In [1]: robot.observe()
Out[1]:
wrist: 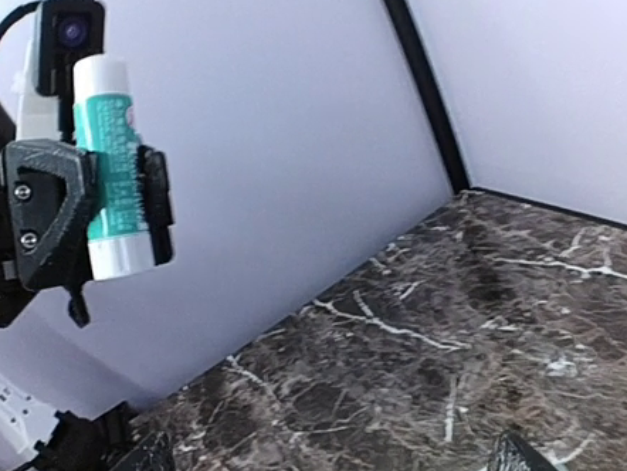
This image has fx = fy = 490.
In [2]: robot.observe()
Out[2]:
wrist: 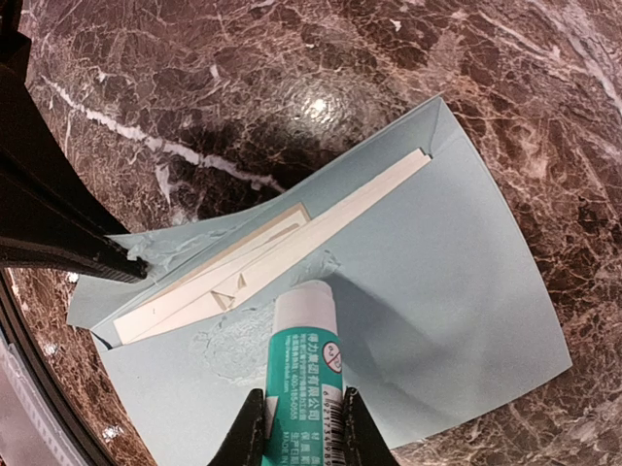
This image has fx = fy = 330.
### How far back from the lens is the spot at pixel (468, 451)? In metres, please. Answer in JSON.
{"result_m": 0.102}

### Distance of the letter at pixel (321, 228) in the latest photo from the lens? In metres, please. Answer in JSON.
{"result_m": 0.120}

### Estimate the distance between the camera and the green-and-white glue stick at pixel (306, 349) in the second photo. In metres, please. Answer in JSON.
{"result_m": 0.090}

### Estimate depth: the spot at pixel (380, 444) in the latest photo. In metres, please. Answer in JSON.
{"result_m": 0.062}

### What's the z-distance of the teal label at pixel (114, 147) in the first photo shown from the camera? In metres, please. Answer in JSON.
{"result_m": 0.157}

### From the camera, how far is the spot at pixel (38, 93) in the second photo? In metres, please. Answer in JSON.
{"result_m": 0.202}

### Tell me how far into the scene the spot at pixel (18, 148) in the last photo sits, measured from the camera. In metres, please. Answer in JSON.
{"result_m": 0.062}

